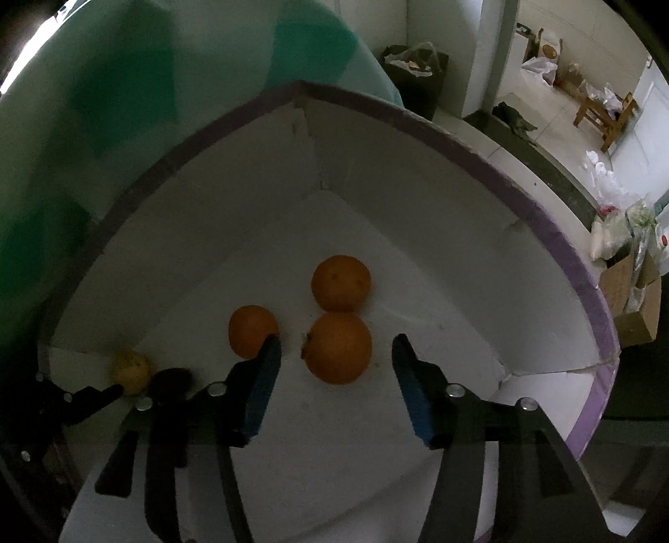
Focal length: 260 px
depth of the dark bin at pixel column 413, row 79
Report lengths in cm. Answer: 63.7
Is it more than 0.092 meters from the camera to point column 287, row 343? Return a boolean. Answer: true
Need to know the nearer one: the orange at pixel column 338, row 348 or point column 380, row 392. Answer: orange at pixel column 338, row 348
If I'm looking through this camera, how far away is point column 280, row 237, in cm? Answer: 22.9
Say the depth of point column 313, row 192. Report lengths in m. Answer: 0.240
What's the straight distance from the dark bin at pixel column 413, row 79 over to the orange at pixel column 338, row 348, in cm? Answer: 88.9
